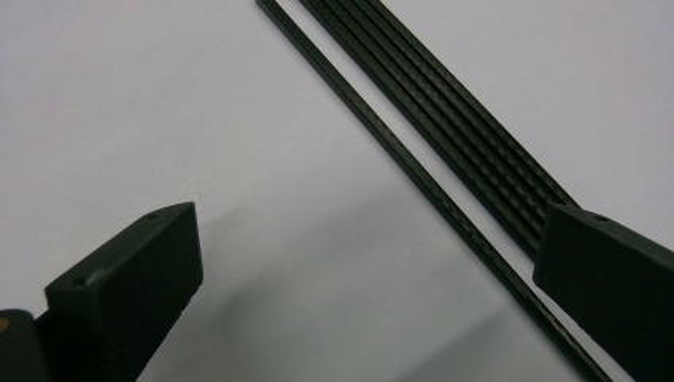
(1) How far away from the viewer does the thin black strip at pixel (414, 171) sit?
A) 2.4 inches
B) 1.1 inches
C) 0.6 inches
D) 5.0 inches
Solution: D)
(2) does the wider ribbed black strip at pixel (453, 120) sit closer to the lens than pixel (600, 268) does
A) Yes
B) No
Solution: B)
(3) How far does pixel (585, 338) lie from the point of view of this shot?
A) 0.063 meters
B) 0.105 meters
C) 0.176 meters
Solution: B)
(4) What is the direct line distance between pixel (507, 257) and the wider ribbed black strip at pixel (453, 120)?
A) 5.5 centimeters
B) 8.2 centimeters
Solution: A)
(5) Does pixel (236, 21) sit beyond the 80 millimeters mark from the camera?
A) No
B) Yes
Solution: B)
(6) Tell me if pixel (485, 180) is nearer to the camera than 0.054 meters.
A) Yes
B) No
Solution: B)
